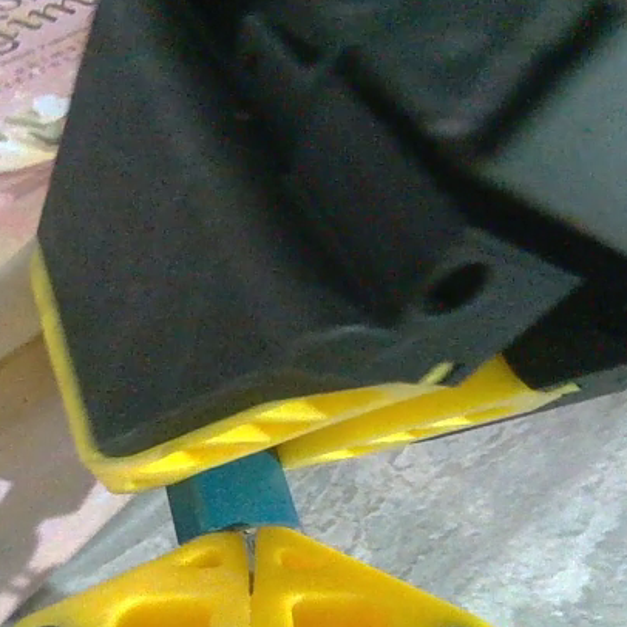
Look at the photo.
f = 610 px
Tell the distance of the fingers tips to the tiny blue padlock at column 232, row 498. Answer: 12 mm.
